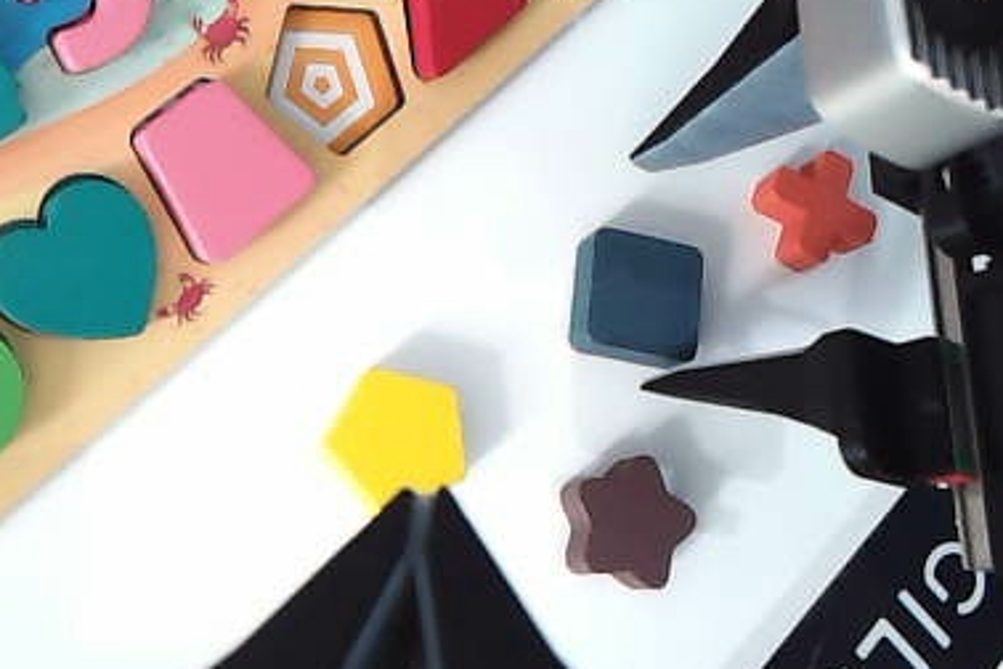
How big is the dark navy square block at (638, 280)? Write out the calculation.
Actual size ≈ 3.2 cm
Edge pixels: (631, 360), (643, 236)
Apparent size = √((643 − 631)² + (360 − 236)²) = 125 px
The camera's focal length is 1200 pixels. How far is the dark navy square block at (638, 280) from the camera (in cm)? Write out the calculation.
Distance from the camera = focal length × actual size ÷ apparent size = 1200 × 3.2 ÷ 125 = 30.7 cm
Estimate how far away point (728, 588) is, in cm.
31.0
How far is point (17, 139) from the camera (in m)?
0.25
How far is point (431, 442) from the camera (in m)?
0.28
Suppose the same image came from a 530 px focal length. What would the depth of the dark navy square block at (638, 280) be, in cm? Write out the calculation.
Distance from the camera = focal length × actual size ÷ apparent size = 530 × 3.2 ÷ 125 = 13.6 cm
